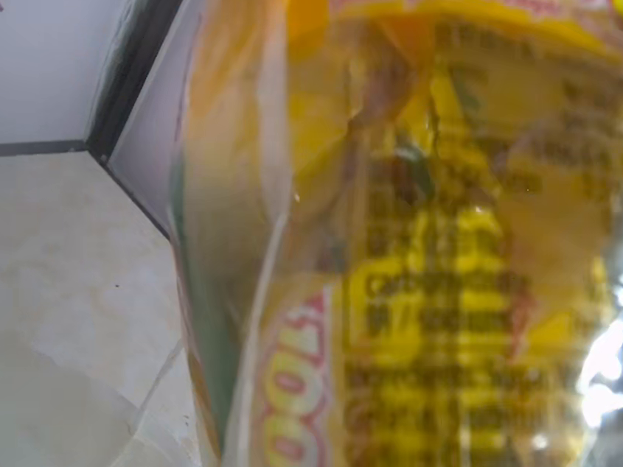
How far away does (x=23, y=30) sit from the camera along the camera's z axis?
695 mm

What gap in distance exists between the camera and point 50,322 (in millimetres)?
571

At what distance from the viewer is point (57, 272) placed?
62.5 centimetres

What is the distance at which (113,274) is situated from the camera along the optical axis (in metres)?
0.674

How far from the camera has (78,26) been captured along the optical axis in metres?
0.748

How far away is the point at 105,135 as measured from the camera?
2.874ft

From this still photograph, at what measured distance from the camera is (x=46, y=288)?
0.600m

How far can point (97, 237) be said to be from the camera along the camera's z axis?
706mm
